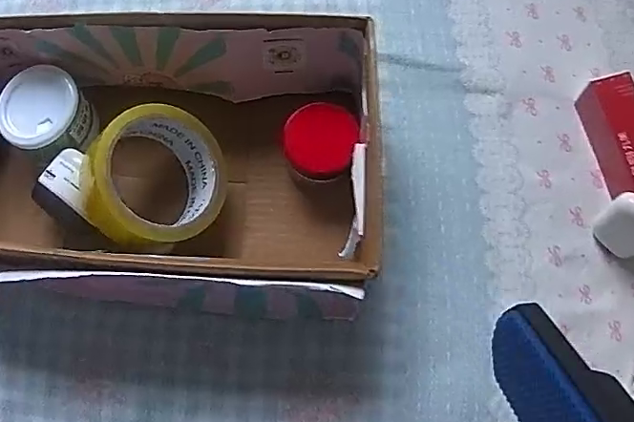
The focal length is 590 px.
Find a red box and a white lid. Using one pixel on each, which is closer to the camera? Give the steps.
Red box: at (614, 116), depth ≈ 36.4 cm
White lid: at (36, 103), depth ≈ 41.0 cm
Depths: 36.4 < 41.0
Closer to the camera: red box
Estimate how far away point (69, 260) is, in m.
0.319
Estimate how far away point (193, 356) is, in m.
0.379
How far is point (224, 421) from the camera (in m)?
0.360
